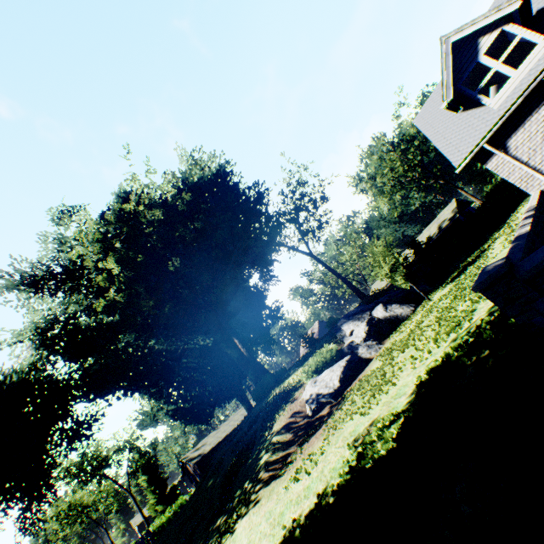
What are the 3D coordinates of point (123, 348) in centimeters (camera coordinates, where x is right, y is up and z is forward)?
(-1352, -694, 2480)

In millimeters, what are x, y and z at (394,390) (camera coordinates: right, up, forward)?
(3060, -2954, 6777)

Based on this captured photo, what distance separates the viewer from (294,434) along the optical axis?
11.8 meters

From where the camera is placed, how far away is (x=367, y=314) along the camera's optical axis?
63.9 ft

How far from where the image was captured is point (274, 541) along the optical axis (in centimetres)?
545

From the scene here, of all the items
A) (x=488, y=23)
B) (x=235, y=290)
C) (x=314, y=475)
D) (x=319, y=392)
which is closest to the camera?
(x=314, y=475)

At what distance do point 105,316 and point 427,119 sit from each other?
1404 inches

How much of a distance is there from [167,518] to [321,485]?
126ft

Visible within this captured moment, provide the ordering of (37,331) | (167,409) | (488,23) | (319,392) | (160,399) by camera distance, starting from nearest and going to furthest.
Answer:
(488,23), (319,392), (37,331), (167,409), (160,399)

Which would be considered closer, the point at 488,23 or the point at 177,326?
the point at 488,23

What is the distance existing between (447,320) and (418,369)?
8.26 feet

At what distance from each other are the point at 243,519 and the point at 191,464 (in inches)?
1786

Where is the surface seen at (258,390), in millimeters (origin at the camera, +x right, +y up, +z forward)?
(-1163, -10462, 24000)

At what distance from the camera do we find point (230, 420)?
51.2 metres

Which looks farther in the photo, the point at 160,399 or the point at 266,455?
the point at 160,399

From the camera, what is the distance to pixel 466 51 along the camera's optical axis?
402 inches

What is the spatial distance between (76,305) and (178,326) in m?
9.43

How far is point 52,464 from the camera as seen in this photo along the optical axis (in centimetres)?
2772

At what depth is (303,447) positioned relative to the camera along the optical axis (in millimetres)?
9516

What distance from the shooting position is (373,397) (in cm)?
759

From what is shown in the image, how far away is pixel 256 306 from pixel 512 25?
37.2 meters

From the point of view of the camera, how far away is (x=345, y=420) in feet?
25.7

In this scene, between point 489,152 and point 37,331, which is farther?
point 37,331
